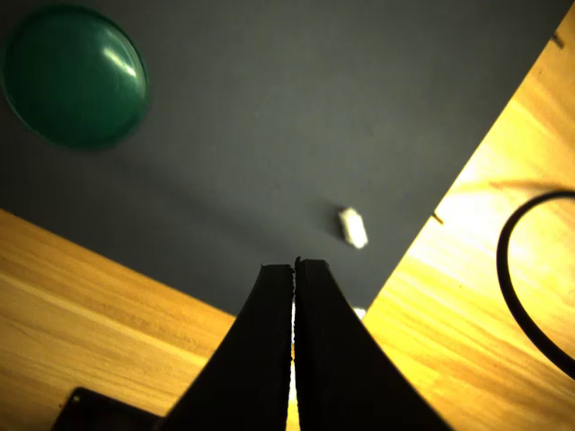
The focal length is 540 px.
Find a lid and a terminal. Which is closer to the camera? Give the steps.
Lid: at (75, 75), depth ≈ 30.1 cm
Terminal: at (352, 227), depth ≈ 34.6 cm
Depths: 30.1 < 34.6
Closer: lid
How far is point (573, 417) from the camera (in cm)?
43.0
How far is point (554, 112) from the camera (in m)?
0.370
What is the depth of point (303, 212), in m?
0.346
